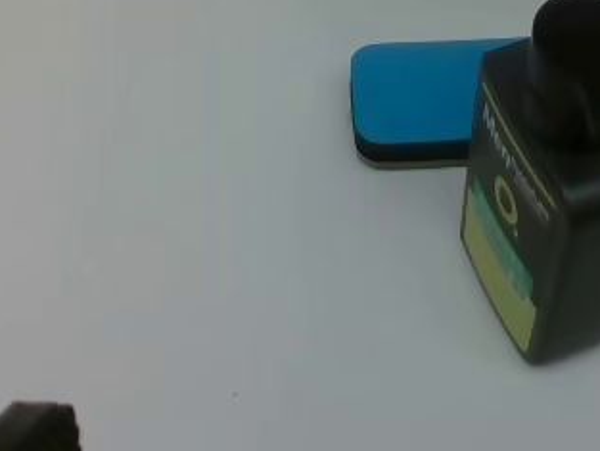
When the spot at <516, 377> and the pump bottle at <566, 202> are compared by distance to the camera, the closer is the pump bottle at <566, 202>.
The image puts the spot at <142, 428> at a depth of 39.2 centimeters.
The segment joining the pump bottle at <566, 202> and the spot at <365, 390> has a length of 11.3 centimeters.
